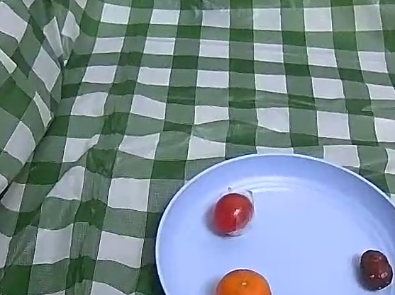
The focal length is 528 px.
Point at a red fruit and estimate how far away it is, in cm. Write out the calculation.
Pixel: (232, 214)
Opposite edges: (232, 192), (232, 235)
Span in pixels = 235 − 192 = 43 px
True span ≈ 3.3 cm
Depth = focal length × true span ÷ span in pixels = 528 × 3.3 ÷ 43 = 40.5 cm
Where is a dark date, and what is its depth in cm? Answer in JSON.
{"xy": [376, 270], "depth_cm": 37.4}
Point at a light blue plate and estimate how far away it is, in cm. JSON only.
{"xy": [294, 192], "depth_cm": 43.9}
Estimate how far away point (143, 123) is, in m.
0.49
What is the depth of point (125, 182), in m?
0.44
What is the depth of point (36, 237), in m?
0.39
